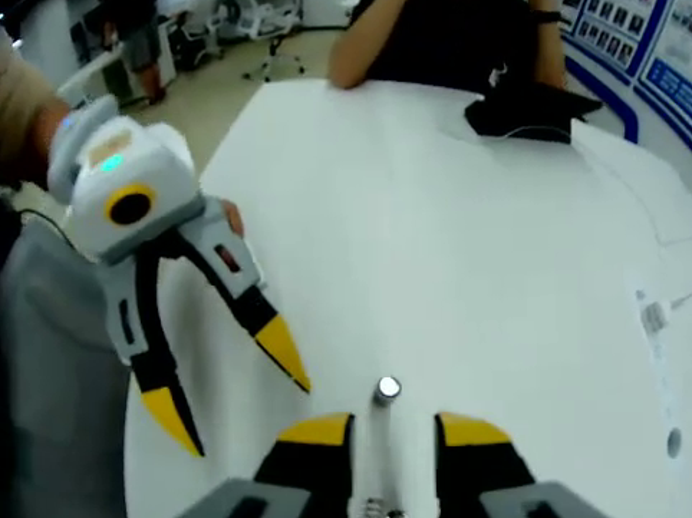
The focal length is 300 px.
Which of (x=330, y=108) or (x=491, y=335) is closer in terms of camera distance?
(x=491, y=335)

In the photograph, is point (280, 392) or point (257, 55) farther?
point (257, 55)

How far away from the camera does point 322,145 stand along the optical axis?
0.39m

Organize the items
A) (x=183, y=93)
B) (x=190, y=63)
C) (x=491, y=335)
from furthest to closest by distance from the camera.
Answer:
(x=190, y=63) > (x=183, y=93) > (x=491, y=335)

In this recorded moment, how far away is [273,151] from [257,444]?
0.35 m

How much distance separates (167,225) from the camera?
0.15 metres

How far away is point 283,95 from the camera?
495 millimetres

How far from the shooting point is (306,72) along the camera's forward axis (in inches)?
89.10

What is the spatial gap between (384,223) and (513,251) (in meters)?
0.14

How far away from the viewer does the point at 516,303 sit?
0.841ft

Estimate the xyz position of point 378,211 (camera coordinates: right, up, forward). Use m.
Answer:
(0.034, 0.051, 0.323)

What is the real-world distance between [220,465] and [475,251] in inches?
12.29

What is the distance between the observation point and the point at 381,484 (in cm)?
17.6

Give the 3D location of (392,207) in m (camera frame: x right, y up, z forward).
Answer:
(0.050, 0.057, 0.326)

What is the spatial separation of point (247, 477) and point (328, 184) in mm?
309

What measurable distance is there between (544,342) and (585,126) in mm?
608

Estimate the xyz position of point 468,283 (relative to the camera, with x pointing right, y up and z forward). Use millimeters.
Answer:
(117, -23, 271)

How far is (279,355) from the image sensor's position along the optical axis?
0.16 m

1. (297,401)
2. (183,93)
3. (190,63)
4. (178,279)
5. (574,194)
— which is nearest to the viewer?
(297,401)

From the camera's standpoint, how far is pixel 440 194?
0.34m

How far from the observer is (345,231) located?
308 mm

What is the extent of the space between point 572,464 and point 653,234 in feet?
1.42

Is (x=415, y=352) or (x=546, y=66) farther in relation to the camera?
(x=546, y=66)
